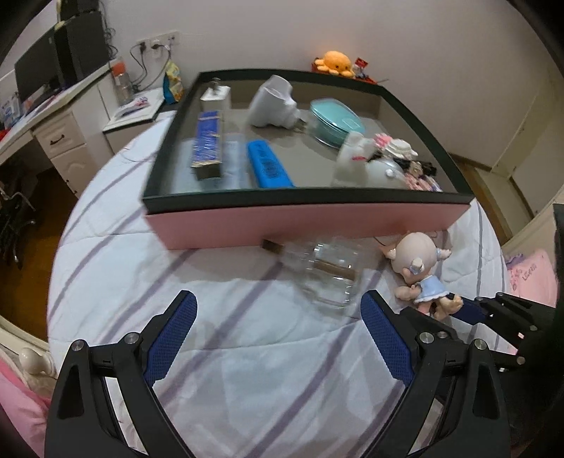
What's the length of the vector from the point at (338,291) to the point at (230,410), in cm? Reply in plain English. A straight line from the point at (338,291) to the point at (230,410) would be 11.1cm long.
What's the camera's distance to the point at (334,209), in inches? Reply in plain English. The point at (334,209) is at a depth of 5.3in.
